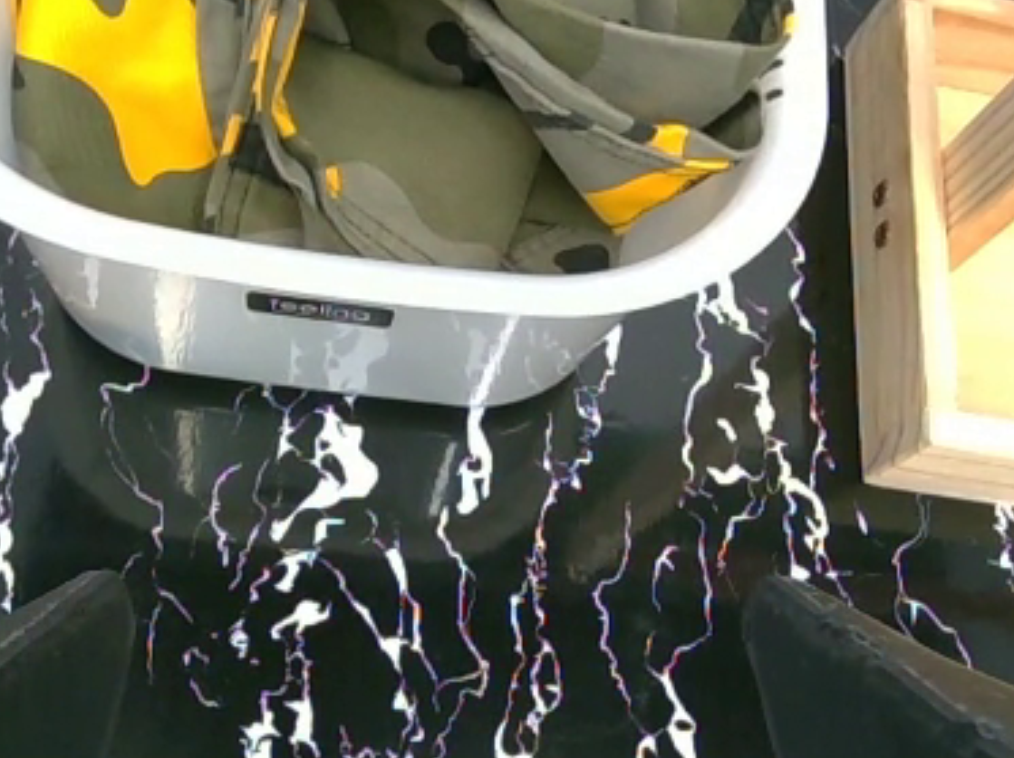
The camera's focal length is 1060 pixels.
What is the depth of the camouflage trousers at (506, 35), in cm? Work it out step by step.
Real size ≈ 25.4 cm
Opposite edges: (17, 35), (787, 35)
Apparent size = 787 − 17 = 770 px
Depth = focal length × real size ÷ apparent size = 1060 × 25.4 ÷ 770 = 35.0 cm
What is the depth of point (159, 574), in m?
0.395
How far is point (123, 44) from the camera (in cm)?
36.6
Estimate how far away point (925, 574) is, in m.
0.448
